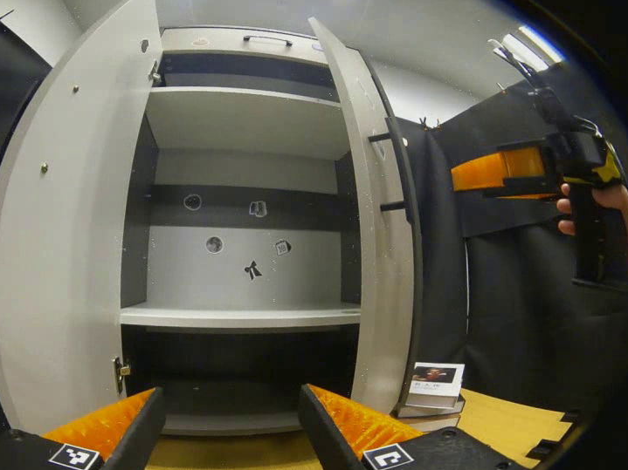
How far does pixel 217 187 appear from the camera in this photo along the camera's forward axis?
2.058 ft

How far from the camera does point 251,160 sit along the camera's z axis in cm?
66.9

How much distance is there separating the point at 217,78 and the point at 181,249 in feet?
1.59

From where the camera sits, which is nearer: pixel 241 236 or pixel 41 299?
pixel 41 299

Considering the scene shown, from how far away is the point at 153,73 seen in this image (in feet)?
1.23

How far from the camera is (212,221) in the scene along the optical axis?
61.4 centimetres

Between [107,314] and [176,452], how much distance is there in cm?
36.7

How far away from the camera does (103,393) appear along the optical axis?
190 mm

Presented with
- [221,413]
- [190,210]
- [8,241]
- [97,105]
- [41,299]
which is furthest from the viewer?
[190,210]

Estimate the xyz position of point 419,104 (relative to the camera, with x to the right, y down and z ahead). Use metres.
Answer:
(0.769, -0.996, 1.603)

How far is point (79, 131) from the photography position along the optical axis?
17.2cm

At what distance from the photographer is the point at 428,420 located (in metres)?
0.45

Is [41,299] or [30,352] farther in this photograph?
[41,299]

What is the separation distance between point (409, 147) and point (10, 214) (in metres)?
1.36

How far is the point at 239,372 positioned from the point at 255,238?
1.196 ft

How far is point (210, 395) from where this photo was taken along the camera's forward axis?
1.386 ft

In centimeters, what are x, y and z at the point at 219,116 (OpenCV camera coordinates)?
(-17.1, -27.9, 50.4)
